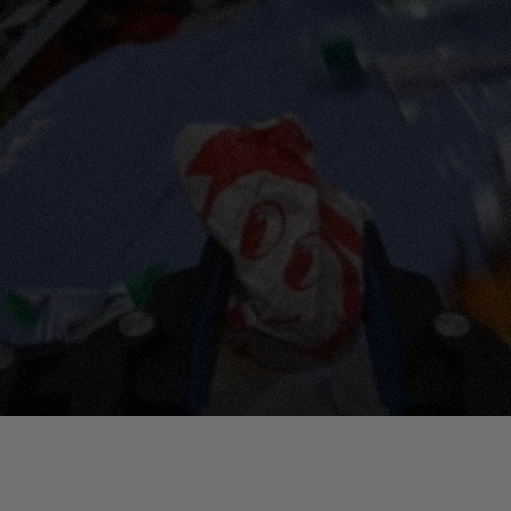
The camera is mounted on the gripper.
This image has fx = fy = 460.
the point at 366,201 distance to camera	28.0 centimetres
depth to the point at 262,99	40.5 centimetres
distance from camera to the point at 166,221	33.6 centimetres
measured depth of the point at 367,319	10.0 centimetres
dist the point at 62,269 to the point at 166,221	9.8 centimetres
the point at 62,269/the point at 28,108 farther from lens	the point at 28,108
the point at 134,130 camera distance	45.5 centimetres
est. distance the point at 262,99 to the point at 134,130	14.0 centimetres
